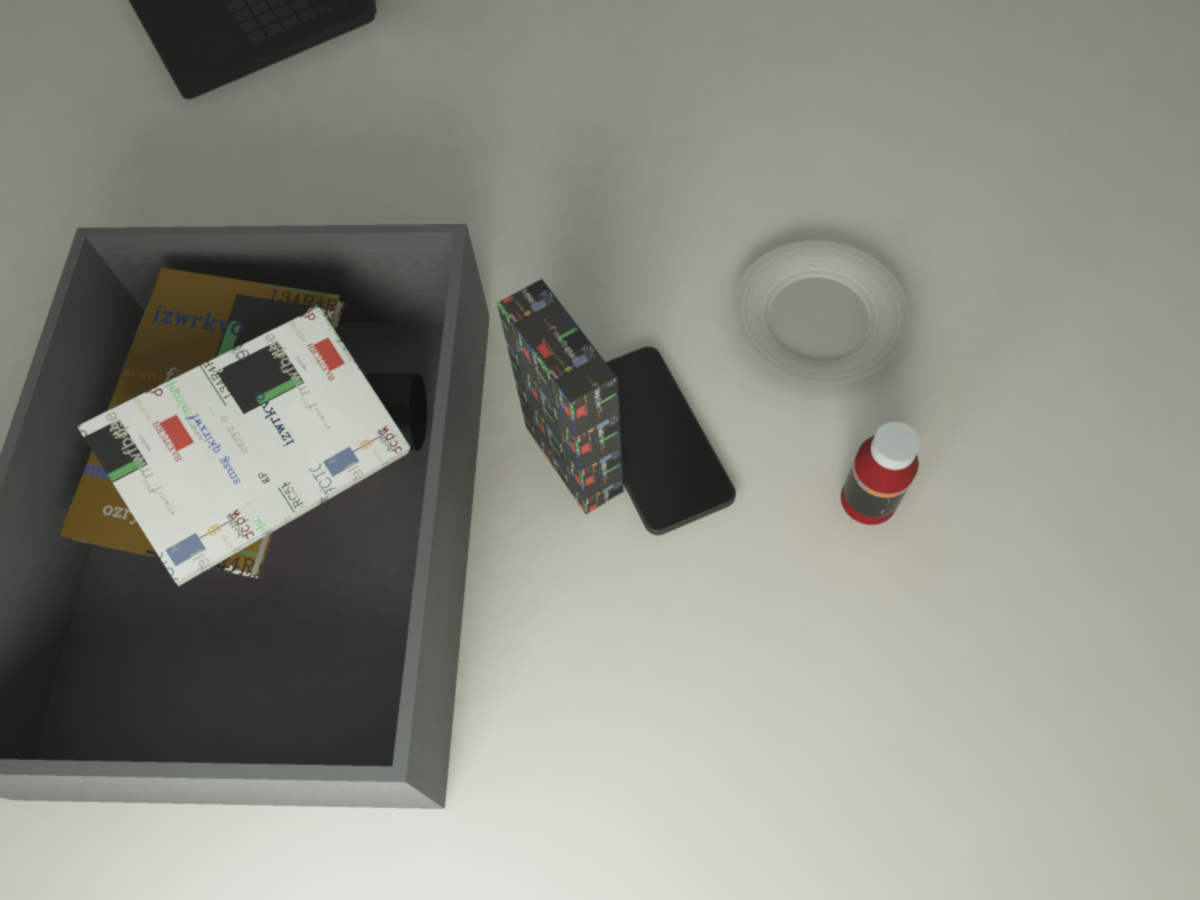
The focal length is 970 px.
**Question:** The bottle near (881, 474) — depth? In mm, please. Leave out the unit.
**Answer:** 670

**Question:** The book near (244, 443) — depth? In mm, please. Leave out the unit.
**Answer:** 657

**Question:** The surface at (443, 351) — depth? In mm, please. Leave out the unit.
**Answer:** 679

